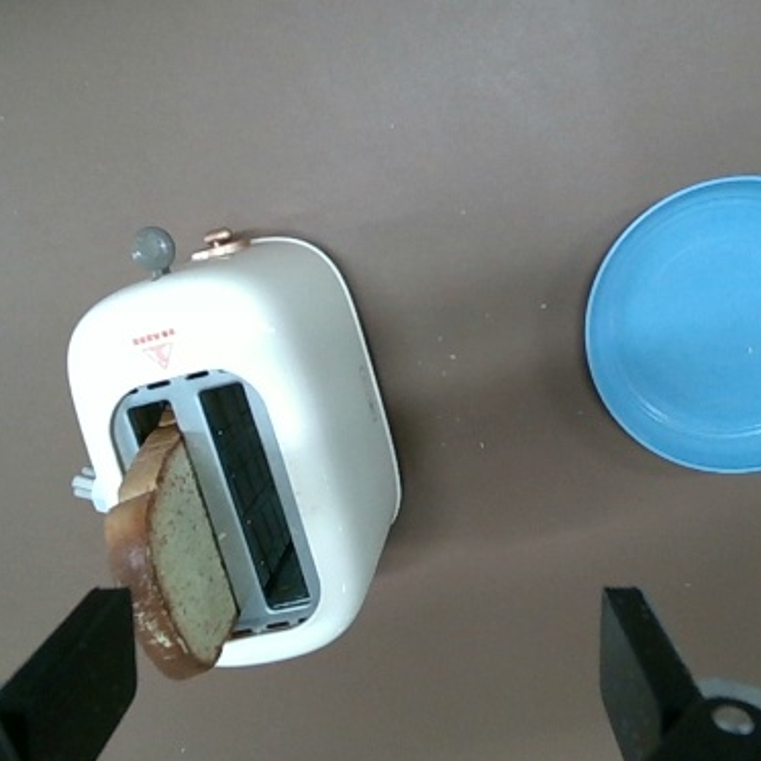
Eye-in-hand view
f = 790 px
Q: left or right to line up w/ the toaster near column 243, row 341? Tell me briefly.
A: I'd say left.
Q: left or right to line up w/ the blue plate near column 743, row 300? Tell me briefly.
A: I'd say right.
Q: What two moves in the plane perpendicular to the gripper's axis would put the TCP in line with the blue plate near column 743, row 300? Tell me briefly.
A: It's 22.7 cm to the right and 3.3 cm up.
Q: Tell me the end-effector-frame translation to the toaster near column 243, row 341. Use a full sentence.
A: Shift 8.1 cm to the left, 2.2 cm up and 24.4 cm forward.
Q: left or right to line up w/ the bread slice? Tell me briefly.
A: I'd say left.
